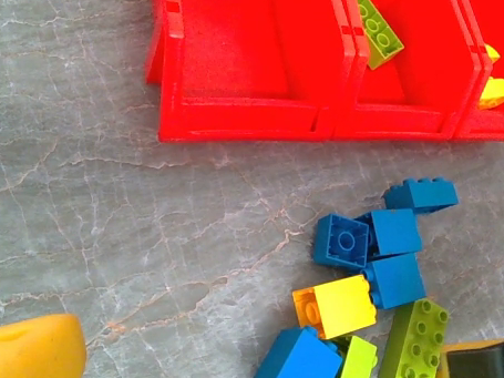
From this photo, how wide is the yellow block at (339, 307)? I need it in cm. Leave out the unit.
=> 3.1
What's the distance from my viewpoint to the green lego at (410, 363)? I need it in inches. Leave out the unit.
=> 11.5
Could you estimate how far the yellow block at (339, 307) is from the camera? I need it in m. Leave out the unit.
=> 0.270
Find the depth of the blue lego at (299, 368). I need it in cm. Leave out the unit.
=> 24.6
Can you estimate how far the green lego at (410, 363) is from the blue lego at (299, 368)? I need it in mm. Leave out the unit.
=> 91
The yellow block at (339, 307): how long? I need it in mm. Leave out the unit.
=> 49
